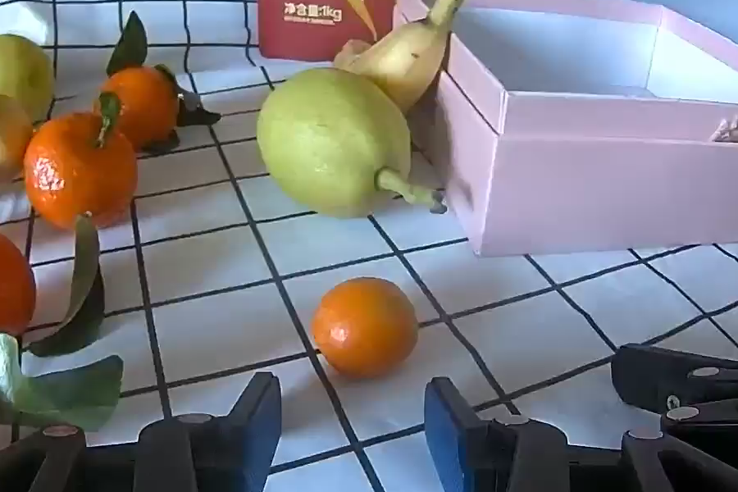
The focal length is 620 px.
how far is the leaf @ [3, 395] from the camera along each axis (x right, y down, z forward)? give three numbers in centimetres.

(-10.0, 4.3, 15.3)

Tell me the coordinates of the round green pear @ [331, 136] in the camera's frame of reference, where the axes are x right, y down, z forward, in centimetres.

(-0.7, -4.0, 22.1)

